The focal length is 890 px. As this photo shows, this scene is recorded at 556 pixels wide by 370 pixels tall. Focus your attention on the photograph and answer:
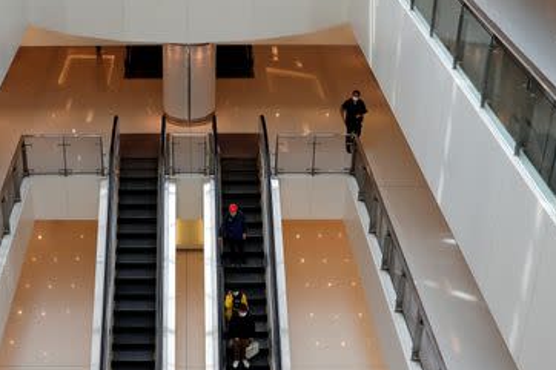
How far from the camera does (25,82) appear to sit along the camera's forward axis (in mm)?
18558

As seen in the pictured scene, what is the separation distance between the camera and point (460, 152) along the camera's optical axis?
32.1ft

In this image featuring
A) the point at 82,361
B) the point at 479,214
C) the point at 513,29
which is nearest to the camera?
the point at 479,214

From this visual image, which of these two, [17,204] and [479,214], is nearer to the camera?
[479,214]

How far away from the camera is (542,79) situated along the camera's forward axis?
7589mm

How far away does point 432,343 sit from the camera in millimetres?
10208

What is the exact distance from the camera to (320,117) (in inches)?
693

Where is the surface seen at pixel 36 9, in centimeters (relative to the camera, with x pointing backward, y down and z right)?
(-1476, -294, -405)

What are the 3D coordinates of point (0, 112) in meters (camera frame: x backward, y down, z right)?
(-17.01, -1.41, -5.38)

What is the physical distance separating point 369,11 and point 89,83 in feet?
23.6

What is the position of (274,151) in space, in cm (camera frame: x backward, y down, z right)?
(-1577, -59, -8)

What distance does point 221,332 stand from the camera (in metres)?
13.5

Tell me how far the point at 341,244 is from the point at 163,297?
4.59 m

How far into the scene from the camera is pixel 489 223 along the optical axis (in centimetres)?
884

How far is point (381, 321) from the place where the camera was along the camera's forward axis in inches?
509

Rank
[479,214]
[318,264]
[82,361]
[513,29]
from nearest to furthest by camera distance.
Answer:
[479,214] < [513,29] < [82,361] < [318,264]

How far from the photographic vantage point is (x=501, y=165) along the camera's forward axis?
848cm

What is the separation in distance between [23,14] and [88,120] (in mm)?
3063

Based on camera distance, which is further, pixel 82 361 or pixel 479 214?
pixel 82 361

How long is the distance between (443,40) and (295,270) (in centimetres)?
702

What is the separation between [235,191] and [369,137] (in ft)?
8.71

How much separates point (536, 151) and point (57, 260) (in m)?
10.7

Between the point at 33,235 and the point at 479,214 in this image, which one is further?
the point at 33,235
